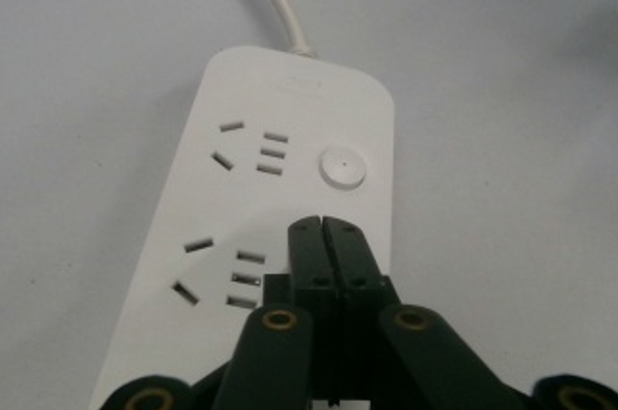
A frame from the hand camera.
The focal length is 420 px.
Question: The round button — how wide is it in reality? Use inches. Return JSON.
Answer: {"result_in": 0.6}

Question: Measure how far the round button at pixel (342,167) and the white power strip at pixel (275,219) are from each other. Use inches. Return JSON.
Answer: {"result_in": 1.1}

